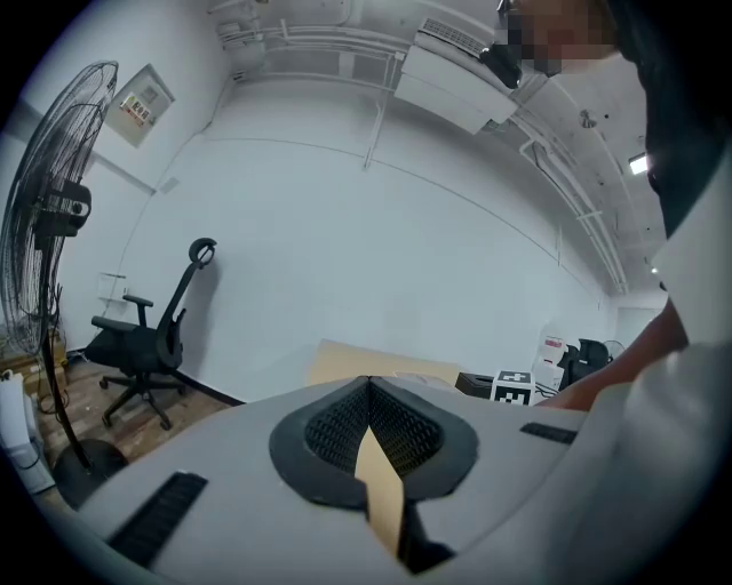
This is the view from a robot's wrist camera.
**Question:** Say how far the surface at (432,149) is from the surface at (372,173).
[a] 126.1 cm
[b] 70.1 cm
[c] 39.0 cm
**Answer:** b

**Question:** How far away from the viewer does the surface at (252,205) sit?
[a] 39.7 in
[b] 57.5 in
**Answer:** a

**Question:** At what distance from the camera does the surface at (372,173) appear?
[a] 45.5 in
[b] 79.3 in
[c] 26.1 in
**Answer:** a

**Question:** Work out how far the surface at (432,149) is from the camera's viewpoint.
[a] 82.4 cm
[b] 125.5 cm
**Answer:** b

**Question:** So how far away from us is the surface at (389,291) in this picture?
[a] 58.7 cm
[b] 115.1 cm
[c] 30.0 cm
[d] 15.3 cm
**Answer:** b

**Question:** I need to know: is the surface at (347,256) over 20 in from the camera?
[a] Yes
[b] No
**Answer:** a

